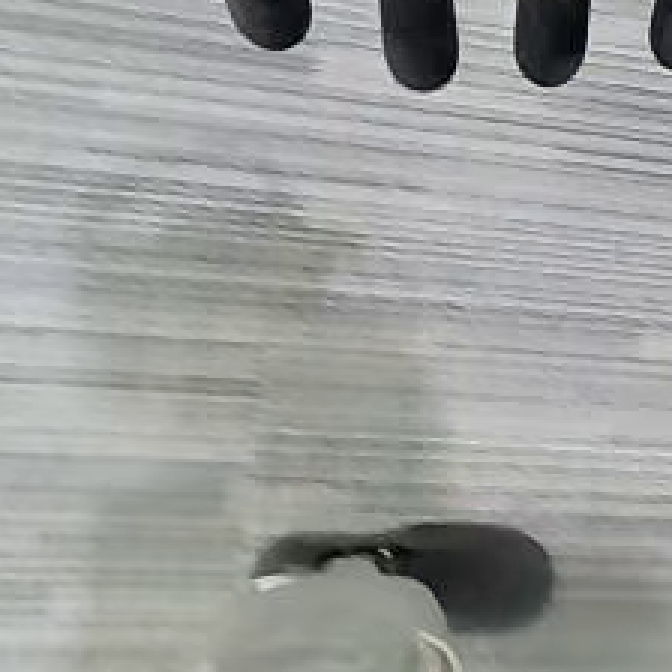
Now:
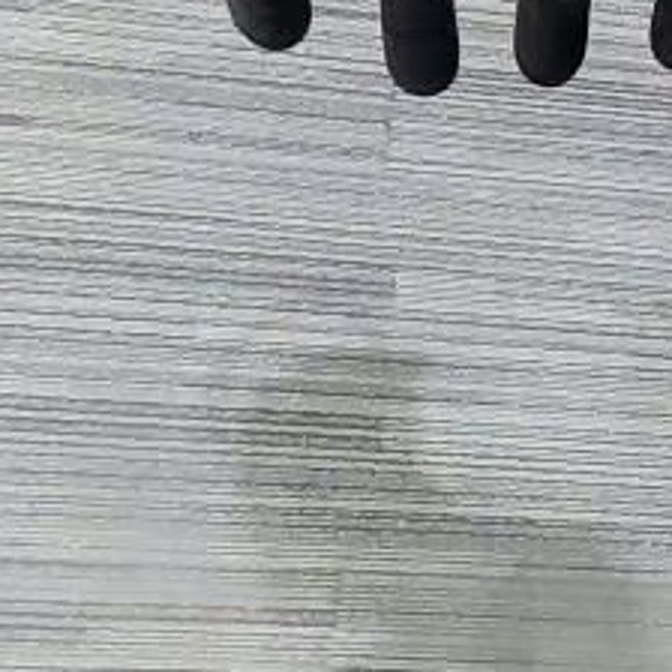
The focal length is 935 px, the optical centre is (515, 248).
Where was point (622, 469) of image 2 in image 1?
[547, 258]
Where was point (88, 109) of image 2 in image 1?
out of view
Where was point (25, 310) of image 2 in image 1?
out of view
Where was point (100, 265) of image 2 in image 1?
out of view
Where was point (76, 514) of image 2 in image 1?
out of view
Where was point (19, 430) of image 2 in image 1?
out of view
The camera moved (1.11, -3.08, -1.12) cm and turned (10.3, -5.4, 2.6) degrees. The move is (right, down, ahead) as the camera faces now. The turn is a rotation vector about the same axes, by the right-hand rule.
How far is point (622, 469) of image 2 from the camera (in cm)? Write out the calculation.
Same point in image 1: (547, 258)
Lens distortion: small
Without the rotation = (547, 258) rotated by (-10.3, 5.4, -2.6) degrees = (642, 426)
Disparity in y = 426 − 469 = -43 px
Pixels from centre = 426 − 248 = 178 px
Depth = (focal length × move down − pixels from centre × move ahead) / disparity = (935 × (-3.08) − 178 × (-1.12)) / (-43) = (-2879.8 − (-199.36)) / (-43) = -2680.44 / (-43) = 62.3 cm
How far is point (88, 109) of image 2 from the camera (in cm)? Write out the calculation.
Same point in image 1: out of view, so can't triangulate
Depth by eye ≈ 65.7 cm
